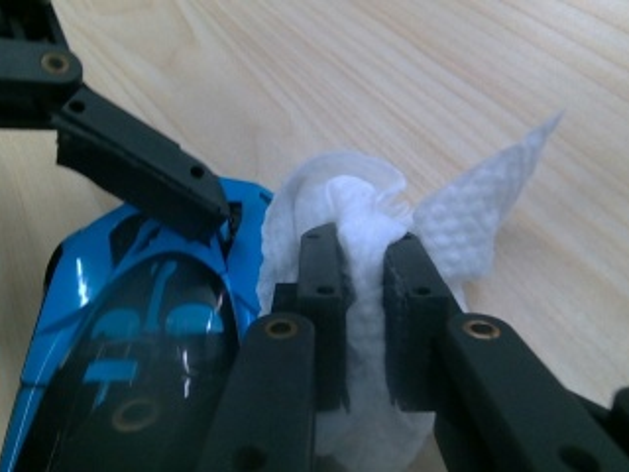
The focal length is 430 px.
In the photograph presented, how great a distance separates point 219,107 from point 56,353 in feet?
0.344

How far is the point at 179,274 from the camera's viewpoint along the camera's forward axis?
0.347ft

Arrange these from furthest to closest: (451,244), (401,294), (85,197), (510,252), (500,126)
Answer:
(85,197)
(500,126)
(510,252)
(451,244)
(401,294)

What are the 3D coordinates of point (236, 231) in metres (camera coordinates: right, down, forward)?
(-0.020, -0.001, 0.111)

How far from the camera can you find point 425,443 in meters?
0.085

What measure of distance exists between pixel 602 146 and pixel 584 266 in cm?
4.1

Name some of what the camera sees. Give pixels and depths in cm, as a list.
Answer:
- bunched white wipe (346,211): 9.1 cm
- car (140,333): 9.8 cm

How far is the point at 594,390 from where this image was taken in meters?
0.097

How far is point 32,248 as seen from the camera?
0.495 feet

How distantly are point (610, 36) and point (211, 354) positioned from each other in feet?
0.546

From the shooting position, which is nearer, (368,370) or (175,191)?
(368,370)

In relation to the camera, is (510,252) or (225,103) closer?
(510,252)

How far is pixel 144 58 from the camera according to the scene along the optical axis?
0.193 m

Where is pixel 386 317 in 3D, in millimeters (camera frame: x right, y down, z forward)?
(13, 15, 77)

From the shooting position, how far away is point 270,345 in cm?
5.8

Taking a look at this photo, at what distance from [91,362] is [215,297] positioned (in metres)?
0.031

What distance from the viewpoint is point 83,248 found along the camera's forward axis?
115mm

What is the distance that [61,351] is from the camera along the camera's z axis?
0.334 feet
